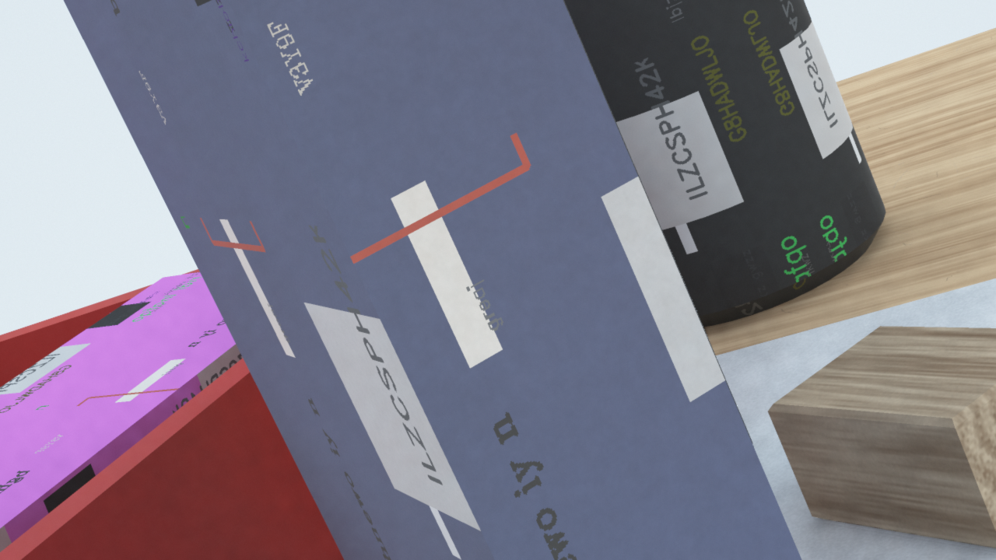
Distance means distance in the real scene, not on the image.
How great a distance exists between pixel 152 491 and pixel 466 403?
0.12 meters

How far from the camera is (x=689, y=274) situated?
0.47 meters

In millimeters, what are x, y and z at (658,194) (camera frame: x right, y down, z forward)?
(46, -25, 465)

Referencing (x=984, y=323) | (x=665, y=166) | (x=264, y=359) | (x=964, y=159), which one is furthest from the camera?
(x=964, y=159)

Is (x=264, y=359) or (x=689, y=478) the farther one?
(x=264, y=359)

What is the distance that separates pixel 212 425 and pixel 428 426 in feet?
0.42

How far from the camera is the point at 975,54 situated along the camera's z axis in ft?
2.18

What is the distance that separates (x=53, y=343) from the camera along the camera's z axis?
1.689ft

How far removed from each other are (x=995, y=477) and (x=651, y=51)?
193mm

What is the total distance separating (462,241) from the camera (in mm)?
200

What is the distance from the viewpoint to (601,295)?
0.21 m

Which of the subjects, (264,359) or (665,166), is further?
(665,166)

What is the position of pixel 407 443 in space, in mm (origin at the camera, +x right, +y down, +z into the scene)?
(-12, 22, 213)

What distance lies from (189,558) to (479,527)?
120 mm

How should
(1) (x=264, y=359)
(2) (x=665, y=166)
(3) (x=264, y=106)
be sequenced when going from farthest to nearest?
(2) (x=665, y=166), (1) (x=264, y=359), (3) (x=264, y=106)

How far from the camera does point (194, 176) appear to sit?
247mm

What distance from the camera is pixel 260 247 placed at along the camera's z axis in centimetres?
23.2

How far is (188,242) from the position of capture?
0.28 metres

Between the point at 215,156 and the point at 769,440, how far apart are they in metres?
0.20

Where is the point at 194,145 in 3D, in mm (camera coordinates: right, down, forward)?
(-44, -20, 237)

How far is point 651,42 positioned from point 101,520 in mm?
223

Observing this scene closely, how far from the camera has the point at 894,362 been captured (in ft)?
1.06

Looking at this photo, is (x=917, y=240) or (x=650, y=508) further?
(x=917, y=240)
